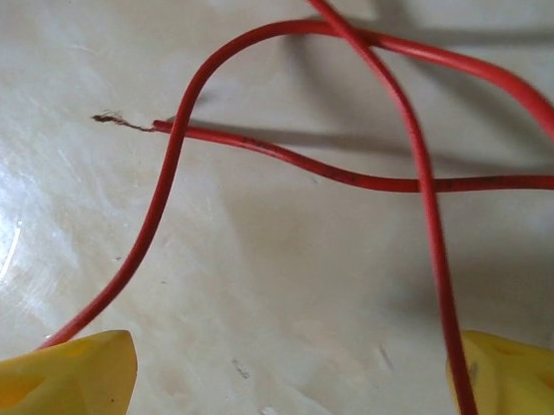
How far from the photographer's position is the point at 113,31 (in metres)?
0.11

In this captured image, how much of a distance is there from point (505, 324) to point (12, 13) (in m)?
0.16

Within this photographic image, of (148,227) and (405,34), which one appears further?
(148,227)

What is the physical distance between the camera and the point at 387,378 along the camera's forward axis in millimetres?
106

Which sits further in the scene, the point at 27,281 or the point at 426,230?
the point at 27,281

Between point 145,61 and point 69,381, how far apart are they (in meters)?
0.08

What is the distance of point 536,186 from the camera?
88mm

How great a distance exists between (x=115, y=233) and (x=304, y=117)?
2.65 inches

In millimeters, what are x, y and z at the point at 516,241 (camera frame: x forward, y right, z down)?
(92, 58, 8)

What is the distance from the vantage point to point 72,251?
4.94 inches

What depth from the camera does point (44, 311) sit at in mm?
133

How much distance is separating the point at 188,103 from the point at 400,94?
0.06 metres

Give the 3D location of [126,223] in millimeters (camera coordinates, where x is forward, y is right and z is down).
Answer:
(119, -45, 5)

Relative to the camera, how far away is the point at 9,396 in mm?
74

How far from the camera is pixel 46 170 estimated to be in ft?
0.40

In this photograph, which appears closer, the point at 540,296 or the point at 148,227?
the point at 540,296

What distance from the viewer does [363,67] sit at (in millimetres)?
94

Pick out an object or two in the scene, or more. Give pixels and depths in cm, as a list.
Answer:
- table (271, 259): 10.9 cm
